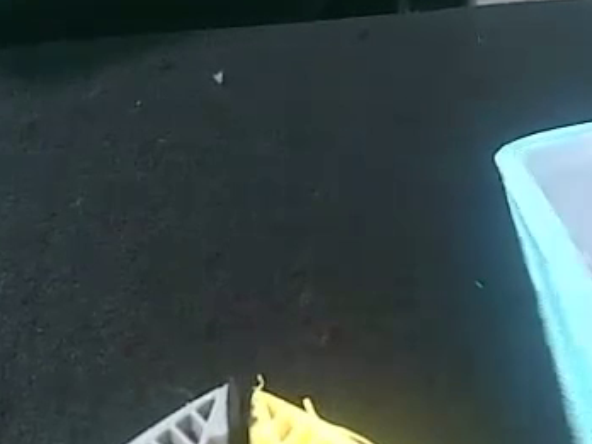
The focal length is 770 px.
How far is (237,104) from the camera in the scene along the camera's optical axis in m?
0.397

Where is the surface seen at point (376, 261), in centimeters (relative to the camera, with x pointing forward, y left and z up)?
(30.0, -3.2, -1.5)

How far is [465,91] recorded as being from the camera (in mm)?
392

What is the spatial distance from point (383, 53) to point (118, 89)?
14.3 centimetres

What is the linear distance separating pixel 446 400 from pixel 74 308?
5.57 inches

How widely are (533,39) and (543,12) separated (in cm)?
3.4

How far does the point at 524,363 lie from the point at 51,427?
15.8 cm

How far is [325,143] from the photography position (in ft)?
1.197

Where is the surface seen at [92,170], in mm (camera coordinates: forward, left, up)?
(361, 93, 23)

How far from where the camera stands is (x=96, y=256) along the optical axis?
315 millimetres

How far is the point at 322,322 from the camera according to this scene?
0.277 meters

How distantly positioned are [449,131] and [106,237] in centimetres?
16.3

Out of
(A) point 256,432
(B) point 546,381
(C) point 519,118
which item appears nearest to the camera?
(A) point 256,432

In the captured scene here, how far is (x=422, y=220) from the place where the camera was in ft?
1.040

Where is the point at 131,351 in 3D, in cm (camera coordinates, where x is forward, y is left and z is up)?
(27.3, 5.8, -4.6)

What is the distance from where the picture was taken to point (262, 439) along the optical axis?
0.387 feet

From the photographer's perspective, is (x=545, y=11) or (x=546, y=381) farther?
(x=545, y=11)

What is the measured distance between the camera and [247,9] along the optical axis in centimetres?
56.5

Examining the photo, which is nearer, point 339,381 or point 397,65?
point 339,381

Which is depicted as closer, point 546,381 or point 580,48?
point 546,381

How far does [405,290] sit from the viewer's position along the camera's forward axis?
28.8cm

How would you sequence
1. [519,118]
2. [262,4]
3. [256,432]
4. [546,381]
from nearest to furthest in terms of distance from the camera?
[256,432] → [546,381] → [519,118] → [262,4]

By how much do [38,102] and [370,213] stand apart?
0.640 feet
